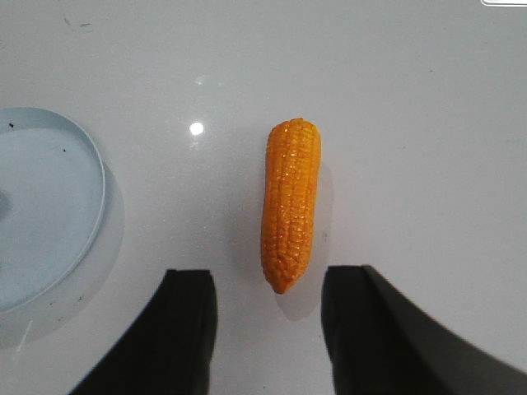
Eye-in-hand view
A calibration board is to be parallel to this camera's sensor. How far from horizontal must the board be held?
Approx. 21°.
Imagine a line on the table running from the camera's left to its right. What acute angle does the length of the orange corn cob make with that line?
Approx. 86°.
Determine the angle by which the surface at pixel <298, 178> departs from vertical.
Approx. 76°.
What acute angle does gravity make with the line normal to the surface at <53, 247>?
Approx. 1°.
